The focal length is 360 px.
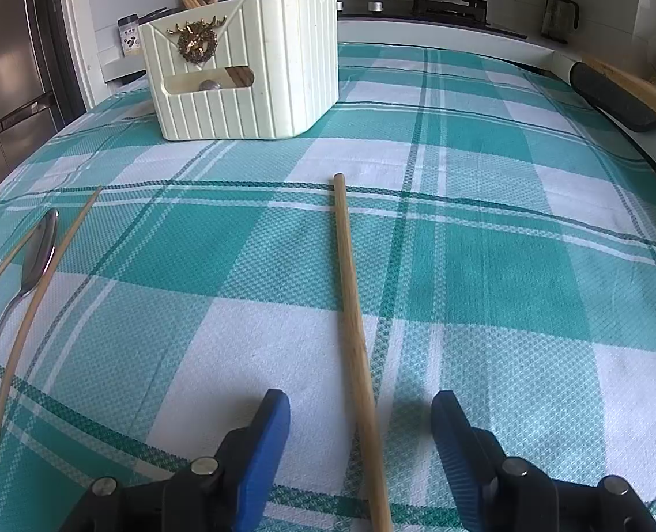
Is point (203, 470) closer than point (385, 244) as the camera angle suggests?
Yes

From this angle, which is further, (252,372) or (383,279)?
(383,279)

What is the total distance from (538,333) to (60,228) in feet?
1.08

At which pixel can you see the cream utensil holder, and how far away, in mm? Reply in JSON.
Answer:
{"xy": [249, 74], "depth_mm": 242}

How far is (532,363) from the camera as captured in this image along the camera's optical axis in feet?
0.40

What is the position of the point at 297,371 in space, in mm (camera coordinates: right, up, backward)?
(-12, -40, -131)

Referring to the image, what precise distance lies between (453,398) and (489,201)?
0.472 feet

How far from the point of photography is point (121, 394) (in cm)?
12.5

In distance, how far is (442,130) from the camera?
28.0 centimetres

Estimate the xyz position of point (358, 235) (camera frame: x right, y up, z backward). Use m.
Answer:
(0.016, 0.016, -0.185)

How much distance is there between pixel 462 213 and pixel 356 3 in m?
0.76

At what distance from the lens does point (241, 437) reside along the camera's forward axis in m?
0.09

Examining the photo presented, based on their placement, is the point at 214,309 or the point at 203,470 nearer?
the point at 203,470

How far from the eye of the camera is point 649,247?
6.61 inches

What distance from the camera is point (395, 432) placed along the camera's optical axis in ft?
0.36

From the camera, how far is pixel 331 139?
0.27m

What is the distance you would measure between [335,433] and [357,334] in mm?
42

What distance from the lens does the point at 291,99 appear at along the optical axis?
258mm
